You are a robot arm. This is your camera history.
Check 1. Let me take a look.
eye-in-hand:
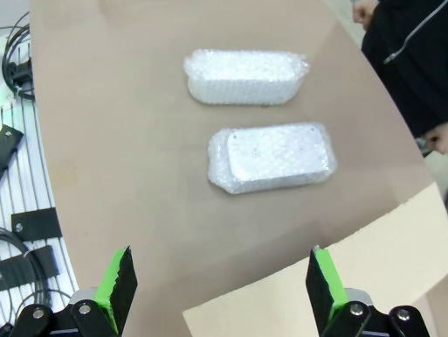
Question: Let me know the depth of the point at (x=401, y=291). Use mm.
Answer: 310 mm or so.

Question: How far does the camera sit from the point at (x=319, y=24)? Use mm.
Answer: 565 mm from the camera.

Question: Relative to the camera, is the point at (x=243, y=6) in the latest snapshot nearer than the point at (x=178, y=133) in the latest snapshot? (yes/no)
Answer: no

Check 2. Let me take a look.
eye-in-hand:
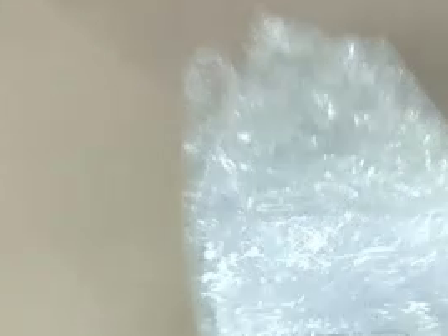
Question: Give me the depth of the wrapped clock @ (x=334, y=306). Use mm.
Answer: The wrapped clock @ (x=334, y=306) sits about 104 mm away.

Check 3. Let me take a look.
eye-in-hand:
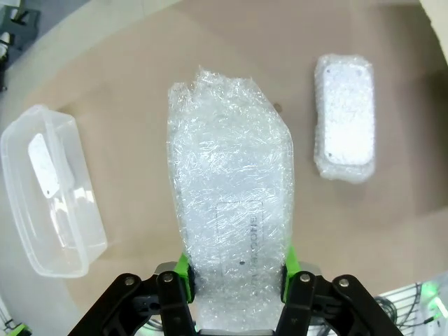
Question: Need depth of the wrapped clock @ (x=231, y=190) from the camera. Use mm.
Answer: Somewhere near 107 mm.

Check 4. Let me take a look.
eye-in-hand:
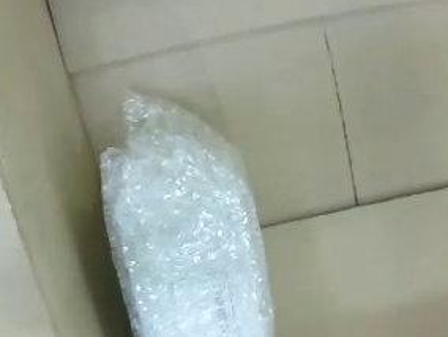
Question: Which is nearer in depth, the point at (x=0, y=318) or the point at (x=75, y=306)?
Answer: The nearer one is the point at (x=0, y=318).

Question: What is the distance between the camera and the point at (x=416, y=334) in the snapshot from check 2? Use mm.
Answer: About 101 mm.

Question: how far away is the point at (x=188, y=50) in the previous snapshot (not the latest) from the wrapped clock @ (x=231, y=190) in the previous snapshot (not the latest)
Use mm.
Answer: That's roughly 358 mm.

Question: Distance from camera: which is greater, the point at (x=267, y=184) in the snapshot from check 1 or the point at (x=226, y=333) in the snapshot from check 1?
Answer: The point at (x=267, y=184) in the snapshot from check 1 is the farther one.

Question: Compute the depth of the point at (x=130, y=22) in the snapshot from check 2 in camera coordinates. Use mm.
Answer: I'd estimate 284 mm.

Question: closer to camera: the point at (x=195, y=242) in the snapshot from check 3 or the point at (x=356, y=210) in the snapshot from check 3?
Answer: Should be the point at (x=195, y=242) in the snapshot from check 3.

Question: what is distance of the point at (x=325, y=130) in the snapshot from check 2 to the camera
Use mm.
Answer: That's 103 mm.

